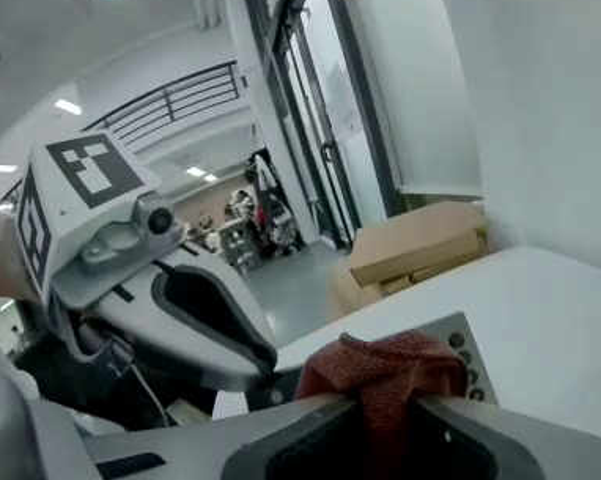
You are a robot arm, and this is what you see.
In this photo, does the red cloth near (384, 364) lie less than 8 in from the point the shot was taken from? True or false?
true

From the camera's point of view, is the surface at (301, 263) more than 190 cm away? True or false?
true

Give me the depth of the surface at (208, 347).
approx. 12.8 cm

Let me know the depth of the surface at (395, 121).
approx. 114.8 cm

